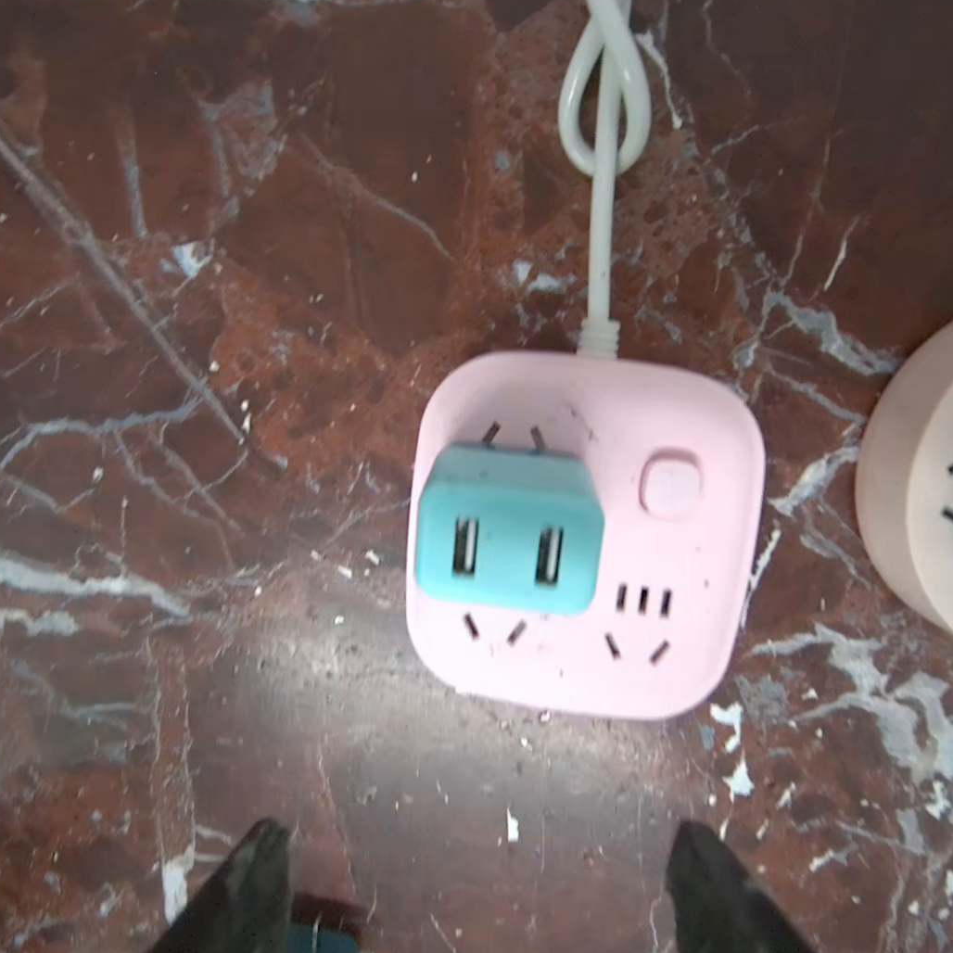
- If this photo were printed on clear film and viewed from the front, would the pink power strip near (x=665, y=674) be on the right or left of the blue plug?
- right
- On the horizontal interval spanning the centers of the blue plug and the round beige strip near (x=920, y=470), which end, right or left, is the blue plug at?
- left
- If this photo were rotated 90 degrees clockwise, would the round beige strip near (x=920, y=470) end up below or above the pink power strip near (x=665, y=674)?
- below
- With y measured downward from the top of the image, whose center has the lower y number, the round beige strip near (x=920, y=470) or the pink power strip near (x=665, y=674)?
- the round beige strip
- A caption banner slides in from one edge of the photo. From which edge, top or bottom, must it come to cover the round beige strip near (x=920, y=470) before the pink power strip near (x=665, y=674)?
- top
